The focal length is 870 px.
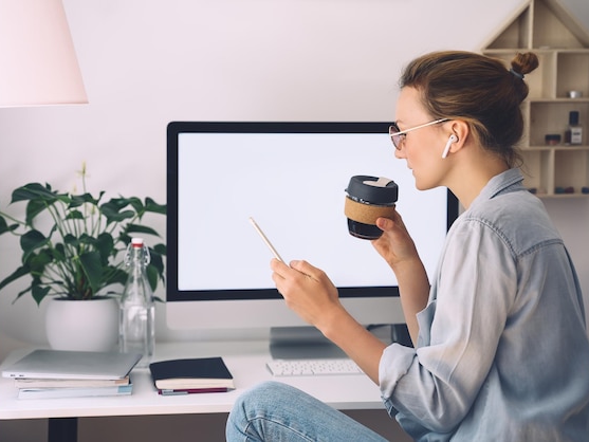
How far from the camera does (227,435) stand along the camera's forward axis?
4.74 feet

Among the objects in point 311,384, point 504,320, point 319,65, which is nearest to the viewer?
point 504,320

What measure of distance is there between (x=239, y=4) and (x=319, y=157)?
528 millimetres

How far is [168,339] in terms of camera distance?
2261 mm

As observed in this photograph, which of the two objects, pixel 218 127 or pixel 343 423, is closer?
pixel 343 423

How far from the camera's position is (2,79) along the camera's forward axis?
137 cm

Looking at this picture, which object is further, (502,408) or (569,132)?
(569,132)

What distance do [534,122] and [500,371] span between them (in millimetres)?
1243

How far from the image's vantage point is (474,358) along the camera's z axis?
1198 millimetres

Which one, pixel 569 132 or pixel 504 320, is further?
pixel 569 132

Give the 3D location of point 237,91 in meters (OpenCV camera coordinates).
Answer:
(-0.15, -0.34, 2.25)

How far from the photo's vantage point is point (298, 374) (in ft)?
6.02

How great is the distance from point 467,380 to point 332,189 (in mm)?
835

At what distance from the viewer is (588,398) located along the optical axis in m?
1.25

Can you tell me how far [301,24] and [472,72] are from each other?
3.21 feet

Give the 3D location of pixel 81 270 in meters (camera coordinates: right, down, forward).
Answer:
(-0.49, 0.11, 1.99)

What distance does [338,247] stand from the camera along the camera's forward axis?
1.98 m

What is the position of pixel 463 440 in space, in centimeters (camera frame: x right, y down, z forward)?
(24, 32, 125)

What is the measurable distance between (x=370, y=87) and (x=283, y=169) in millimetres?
485

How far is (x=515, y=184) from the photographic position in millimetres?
1369

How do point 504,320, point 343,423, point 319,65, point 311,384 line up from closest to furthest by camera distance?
1. point 504,320
2. point 343,423
3. point 311,384
4. point 319,65

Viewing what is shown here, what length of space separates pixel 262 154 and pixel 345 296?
1.22 ft

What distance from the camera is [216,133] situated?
75.3 inches
